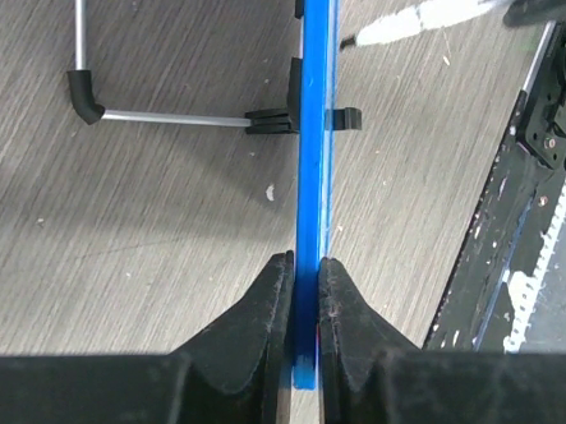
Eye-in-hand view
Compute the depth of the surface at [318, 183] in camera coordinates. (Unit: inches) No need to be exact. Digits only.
5
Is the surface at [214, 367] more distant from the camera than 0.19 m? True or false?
False.
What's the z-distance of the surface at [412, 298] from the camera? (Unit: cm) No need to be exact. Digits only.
43
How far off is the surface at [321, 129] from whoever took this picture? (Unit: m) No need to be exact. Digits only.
0.13
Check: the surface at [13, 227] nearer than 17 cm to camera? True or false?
False.
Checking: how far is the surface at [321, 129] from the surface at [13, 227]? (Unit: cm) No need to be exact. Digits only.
20
